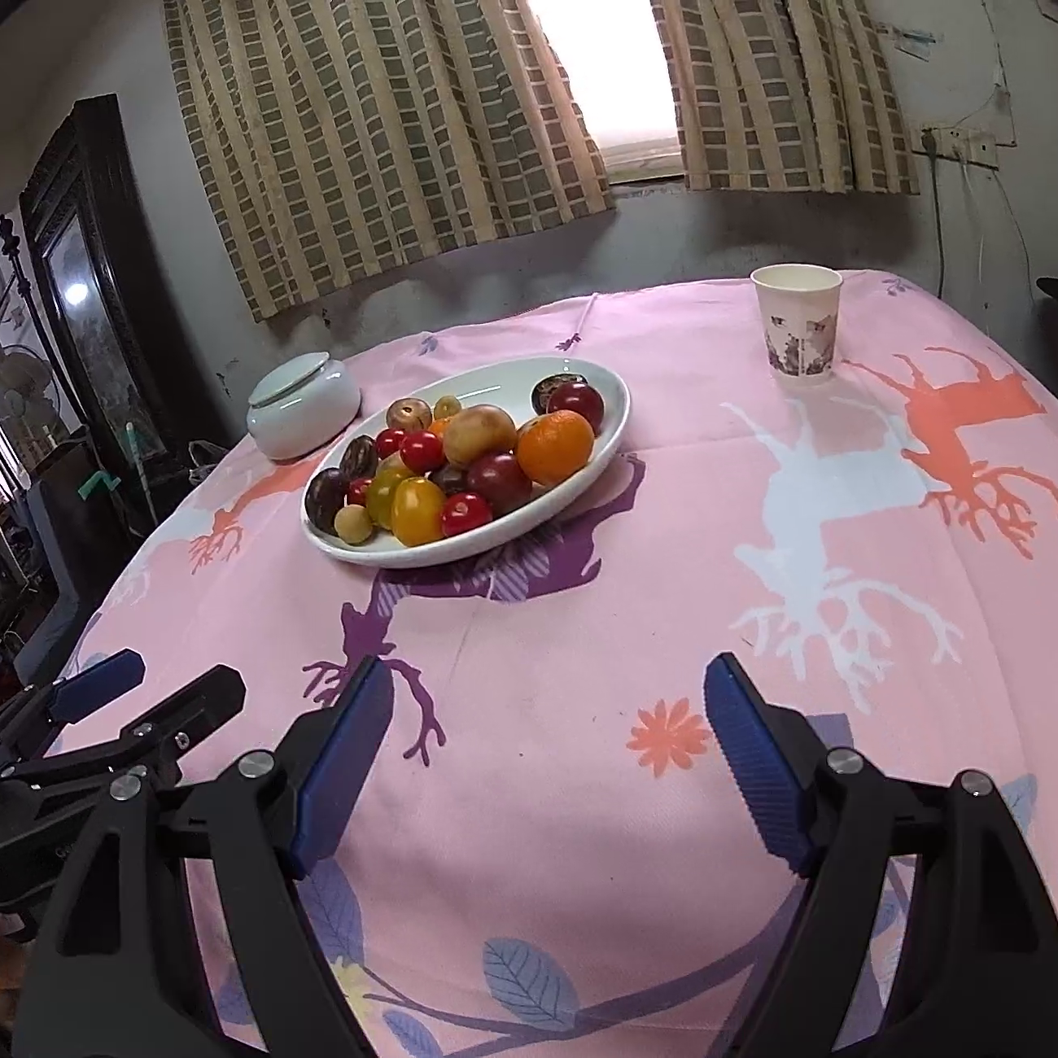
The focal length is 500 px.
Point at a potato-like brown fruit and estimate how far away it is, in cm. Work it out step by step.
Pixel: (478, 431)
Edges: (443, 446), (512, 420)
Size in pixels = sqrt((512 - 443)^2 + (446 - 420)^2) = 74 px
Real size: about 4.4 cm
Depth = focal length * real size / size in pixels = 500 * 4.4 / 74 = 29.7 cm
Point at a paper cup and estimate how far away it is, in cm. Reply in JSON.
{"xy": [795, 295], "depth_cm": 29.0}
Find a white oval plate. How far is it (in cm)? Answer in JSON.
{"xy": [506, 383], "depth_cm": 43.4}
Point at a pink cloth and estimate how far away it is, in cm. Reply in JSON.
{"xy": [913, 548], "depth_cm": 20.3}
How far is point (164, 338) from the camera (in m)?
1.07
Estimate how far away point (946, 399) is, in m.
0.27
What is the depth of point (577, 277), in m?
0.98
